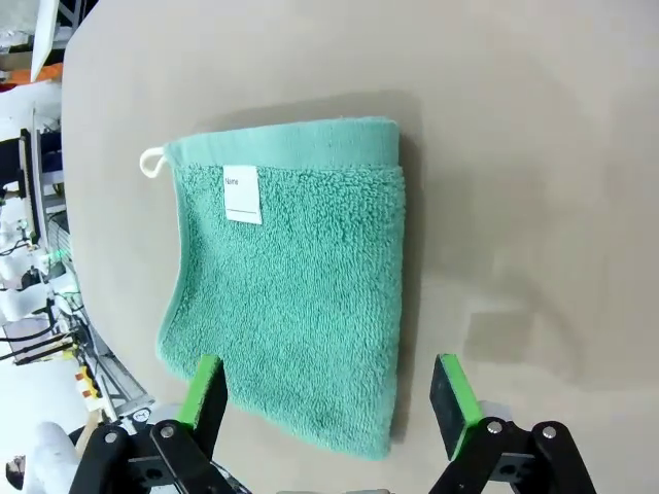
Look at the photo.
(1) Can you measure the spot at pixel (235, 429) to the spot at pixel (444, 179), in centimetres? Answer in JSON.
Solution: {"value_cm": 30.4}
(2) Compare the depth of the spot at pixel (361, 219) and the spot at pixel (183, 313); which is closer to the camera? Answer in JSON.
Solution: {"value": "spot at pixel (361, 219)"}
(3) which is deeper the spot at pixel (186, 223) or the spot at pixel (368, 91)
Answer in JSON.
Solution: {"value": "spot at pixel (186, 223)"}
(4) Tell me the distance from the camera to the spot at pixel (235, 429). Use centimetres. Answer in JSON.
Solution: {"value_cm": 32.7}
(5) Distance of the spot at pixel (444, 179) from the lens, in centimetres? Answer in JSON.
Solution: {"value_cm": 14.6}
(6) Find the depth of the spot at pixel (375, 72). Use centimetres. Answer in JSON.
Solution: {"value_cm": 15.4}
